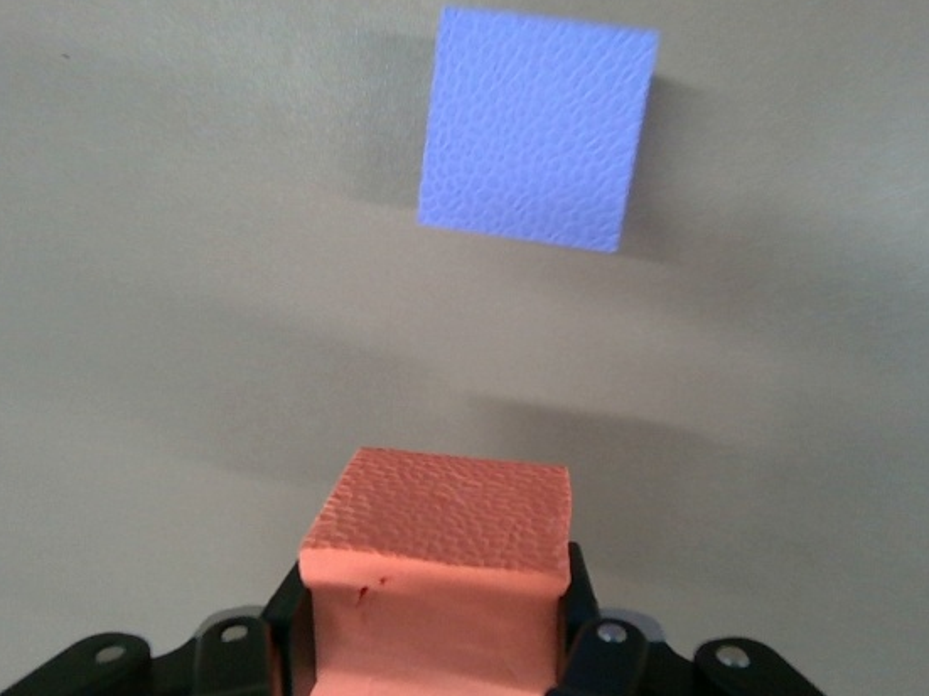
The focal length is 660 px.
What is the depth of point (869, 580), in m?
0.27
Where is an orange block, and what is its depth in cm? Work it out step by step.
Location: (437, 568)
Opposite edges: (313, 597), (559, 610)
Size in the image = sqrt((559 - 313)^2 + (610 - 597)^2) = 246 px
Physical size: about 5.1 cm
Depth = focal length * physical size / size in the image = 660 * 5.1 / 246 = 13.7 cm
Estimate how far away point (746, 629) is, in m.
0.29
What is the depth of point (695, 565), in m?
0.28
